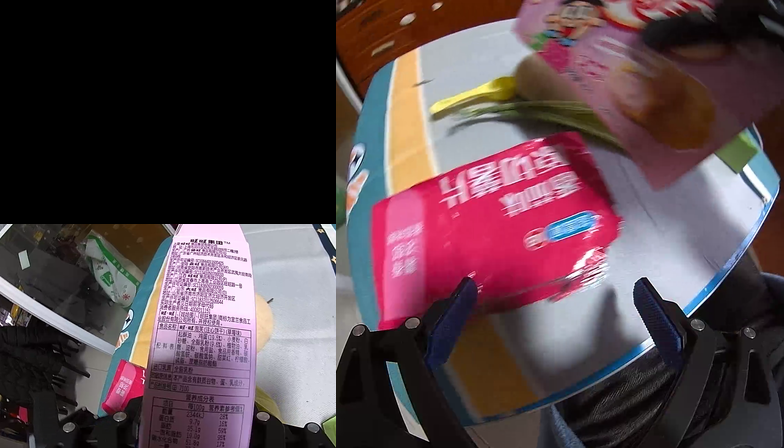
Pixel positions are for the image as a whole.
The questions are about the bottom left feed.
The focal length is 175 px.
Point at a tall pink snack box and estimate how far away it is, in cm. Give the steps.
Location: (202, 355)
Edge pixels: (147, 364), (255, 375)
Size in pixels = √((255 - 147)² + (375 - 364)²) = 109 px
True size ≈ 5.0 cm
Depth = focal length · true size / size in pixels = 175 · 5.0 / 109 = 8.0 cm
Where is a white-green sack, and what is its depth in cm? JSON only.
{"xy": [108, 275], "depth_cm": 94.1}
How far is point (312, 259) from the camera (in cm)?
21.2
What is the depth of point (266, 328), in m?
0.20
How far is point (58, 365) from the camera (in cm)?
100.3
